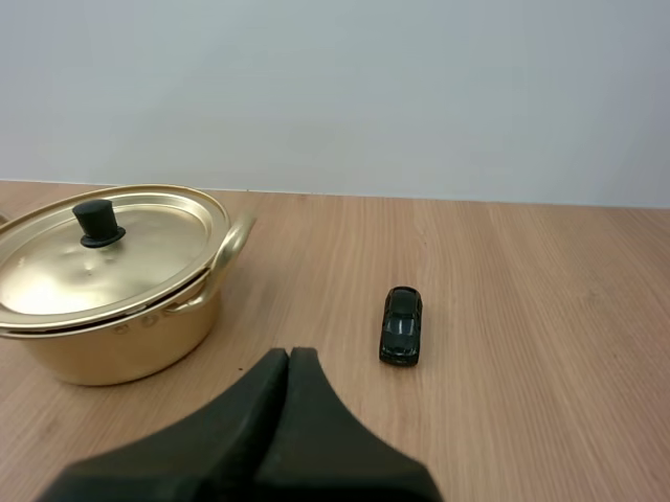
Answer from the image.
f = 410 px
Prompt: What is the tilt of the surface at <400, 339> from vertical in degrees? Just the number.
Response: 79

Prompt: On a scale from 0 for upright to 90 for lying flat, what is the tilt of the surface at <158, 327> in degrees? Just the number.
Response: 13

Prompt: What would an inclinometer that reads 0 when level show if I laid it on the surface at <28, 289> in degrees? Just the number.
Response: 10

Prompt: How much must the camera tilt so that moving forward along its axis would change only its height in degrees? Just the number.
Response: 56

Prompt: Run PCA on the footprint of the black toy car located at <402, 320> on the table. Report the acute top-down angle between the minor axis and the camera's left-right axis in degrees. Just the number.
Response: 12

